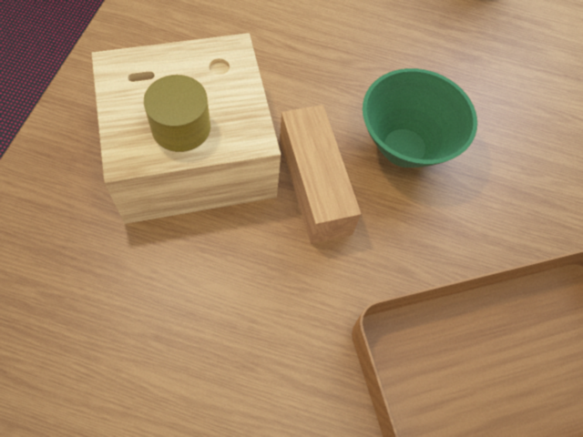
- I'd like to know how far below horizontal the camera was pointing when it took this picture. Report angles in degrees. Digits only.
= 64
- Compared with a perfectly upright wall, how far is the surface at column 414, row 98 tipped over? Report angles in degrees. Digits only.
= 28
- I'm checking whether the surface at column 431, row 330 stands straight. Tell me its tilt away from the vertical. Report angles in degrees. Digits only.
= 90
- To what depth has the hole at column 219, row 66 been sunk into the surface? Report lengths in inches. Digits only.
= 0.2
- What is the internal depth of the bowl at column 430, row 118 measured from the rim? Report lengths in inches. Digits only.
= 2.0
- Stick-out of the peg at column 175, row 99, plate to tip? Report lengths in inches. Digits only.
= 1.4
